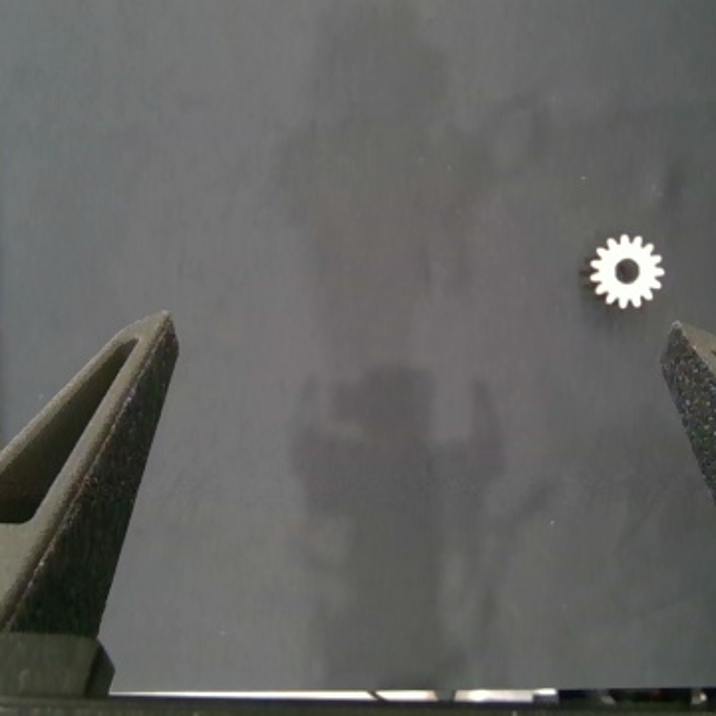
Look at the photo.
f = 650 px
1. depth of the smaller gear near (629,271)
~38.7 cm
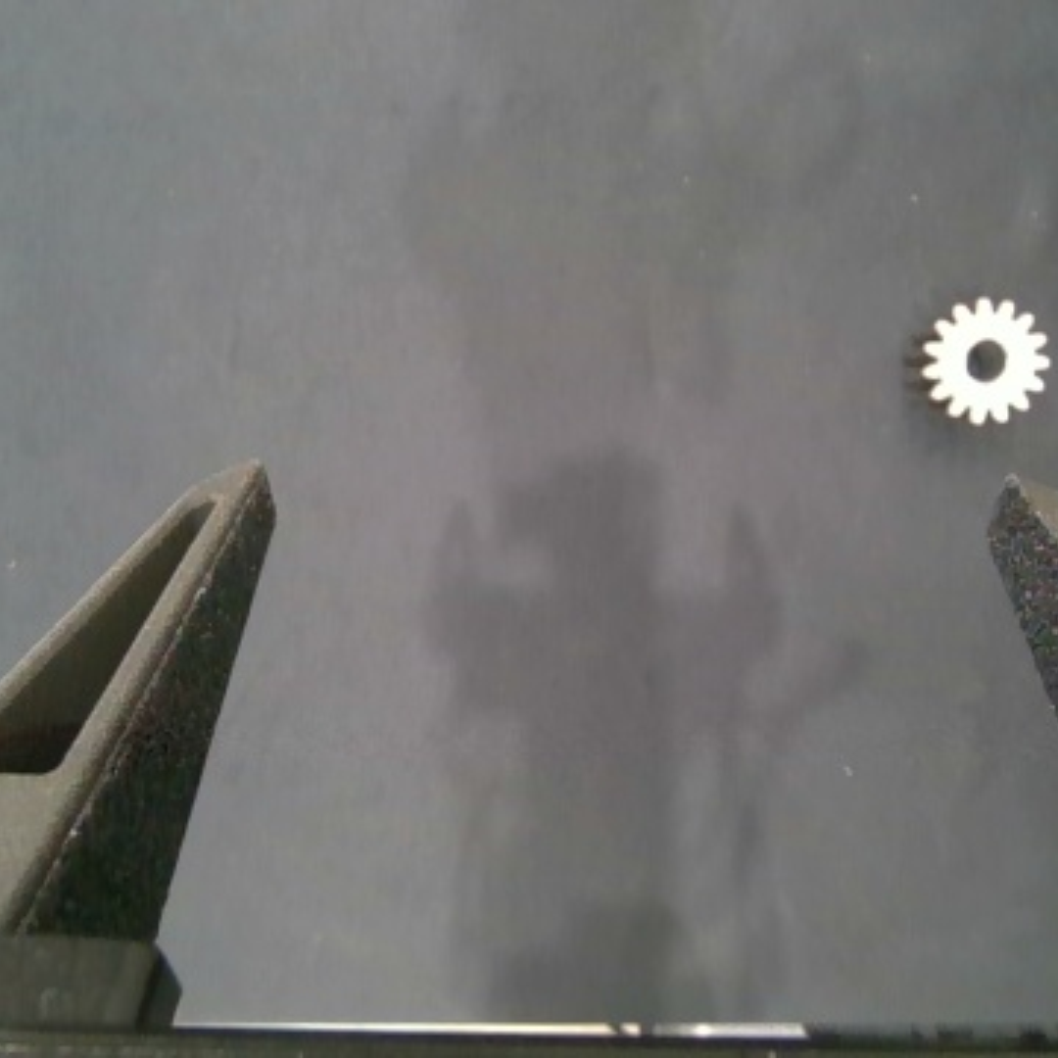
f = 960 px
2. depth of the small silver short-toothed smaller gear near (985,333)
~32.8 cm
